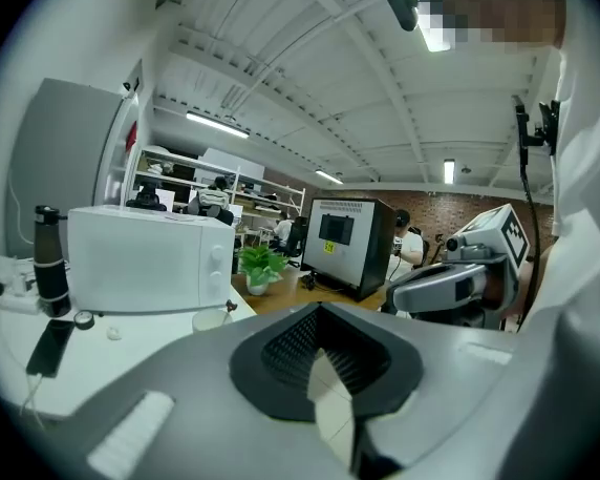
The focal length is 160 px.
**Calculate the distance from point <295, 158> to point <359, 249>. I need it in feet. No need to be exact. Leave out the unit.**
14

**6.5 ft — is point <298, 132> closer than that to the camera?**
no

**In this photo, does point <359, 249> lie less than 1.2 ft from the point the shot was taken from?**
no

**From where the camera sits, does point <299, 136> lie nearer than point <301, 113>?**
no

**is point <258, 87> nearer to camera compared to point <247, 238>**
yes

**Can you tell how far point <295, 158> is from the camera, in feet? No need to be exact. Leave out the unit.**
14

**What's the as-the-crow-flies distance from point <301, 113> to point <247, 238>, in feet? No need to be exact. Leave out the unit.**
9

